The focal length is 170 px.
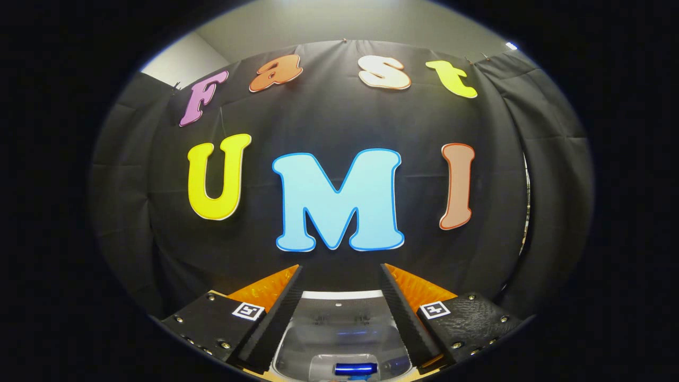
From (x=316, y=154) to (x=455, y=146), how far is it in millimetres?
406

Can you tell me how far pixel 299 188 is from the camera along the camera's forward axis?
40.8 cm

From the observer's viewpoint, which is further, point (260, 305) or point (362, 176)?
point (362, 176)

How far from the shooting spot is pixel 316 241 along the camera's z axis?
41.7 centimetres

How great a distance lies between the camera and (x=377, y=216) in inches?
15.90

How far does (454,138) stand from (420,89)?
0.21 meters

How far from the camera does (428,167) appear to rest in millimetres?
407

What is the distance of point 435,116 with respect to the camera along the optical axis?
399 millimetres

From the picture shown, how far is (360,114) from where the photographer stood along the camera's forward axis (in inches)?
16.13

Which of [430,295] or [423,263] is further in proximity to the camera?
[423,263]

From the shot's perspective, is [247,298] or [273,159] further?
[273,159]

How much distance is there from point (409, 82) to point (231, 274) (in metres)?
0.98

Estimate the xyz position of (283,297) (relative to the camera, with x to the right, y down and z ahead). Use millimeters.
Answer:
(-38, 74, 88)

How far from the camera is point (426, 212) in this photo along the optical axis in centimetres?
42.1

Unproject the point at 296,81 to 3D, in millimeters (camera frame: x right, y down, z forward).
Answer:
(-147, -425, 416)

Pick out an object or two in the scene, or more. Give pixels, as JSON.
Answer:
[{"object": "shiny blue can", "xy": [355, 368]}]

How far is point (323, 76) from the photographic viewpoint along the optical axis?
1.350ft

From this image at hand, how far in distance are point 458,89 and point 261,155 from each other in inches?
28.39
